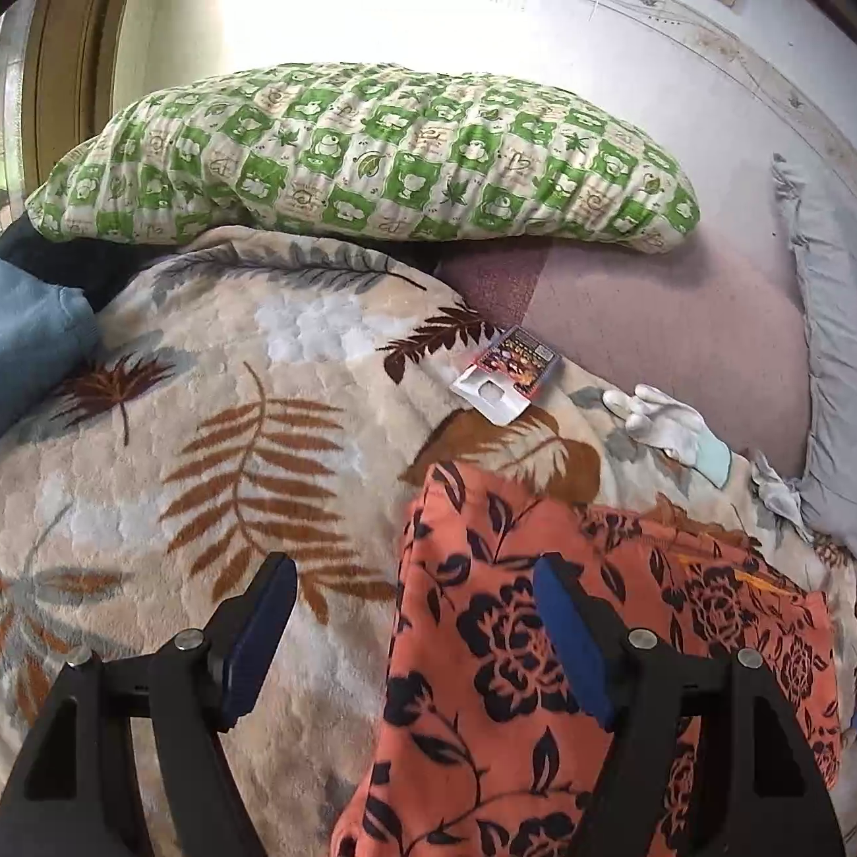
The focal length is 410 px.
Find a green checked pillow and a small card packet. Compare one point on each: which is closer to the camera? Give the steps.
Green checked pillow: pixel (361, 152), depth ≈ 24.8 cm
Small card packet: pixel (506, 373), depth ≈ 32.8 cm
Depths: 24.8 < 32.8
Answer: green checked pillow
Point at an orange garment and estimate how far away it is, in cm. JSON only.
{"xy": [480, 673], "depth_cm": 17.1}
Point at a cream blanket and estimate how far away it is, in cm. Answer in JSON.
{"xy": [183, 462], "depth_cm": 21.9}
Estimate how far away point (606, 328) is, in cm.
36.9
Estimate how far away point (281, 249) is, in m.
0.317
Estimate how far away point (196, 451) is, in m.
0.227
